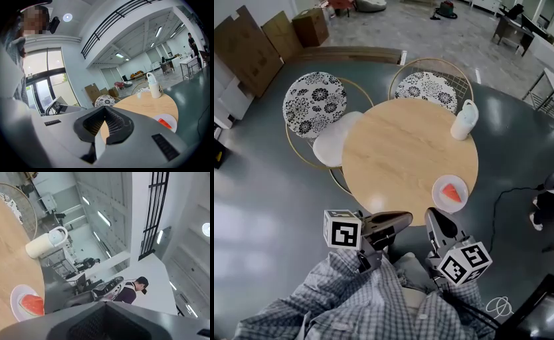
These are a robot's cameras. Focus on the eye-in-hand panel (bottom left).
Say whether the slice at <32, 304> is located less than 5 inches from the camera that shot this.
no

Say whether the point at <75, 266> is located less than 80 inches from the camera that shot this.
no

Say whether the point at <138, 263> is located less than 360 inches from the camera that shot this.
yes

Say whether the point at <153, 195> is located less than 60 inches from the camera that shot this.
no

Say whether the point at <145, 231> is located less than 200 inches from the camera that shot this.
yes

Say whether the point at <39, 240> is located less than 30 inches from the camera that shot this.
yes

